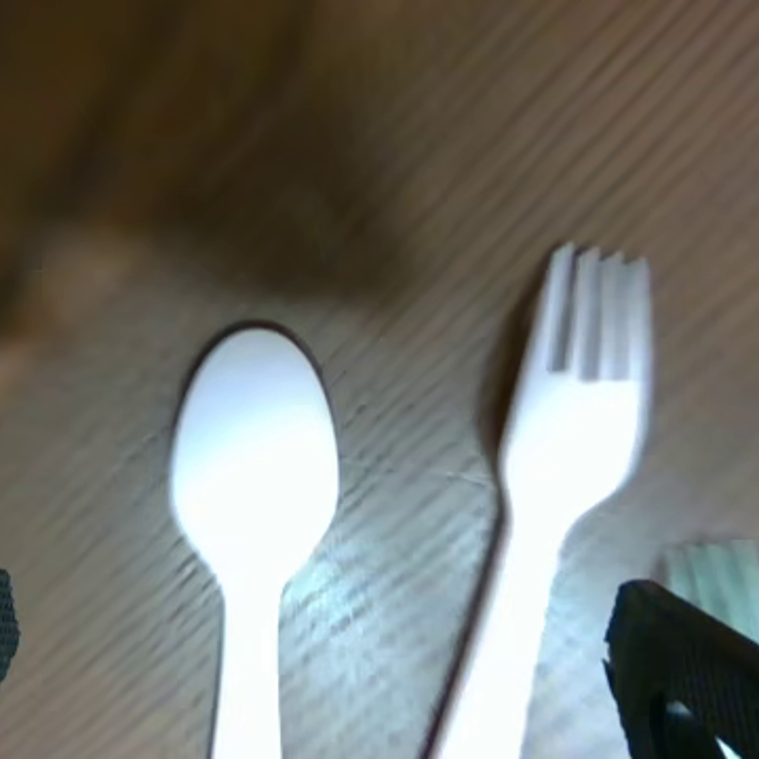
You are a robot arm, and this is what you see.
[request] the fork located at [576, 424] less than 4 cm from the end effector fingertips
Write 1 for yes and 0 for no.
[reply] 0
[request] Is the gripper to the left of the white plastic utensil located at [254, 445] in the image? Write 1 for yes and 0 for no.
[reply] 0
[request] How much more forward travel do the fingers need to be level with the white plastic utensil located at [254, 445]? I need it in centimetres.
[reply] Approximately 5.0 cm.
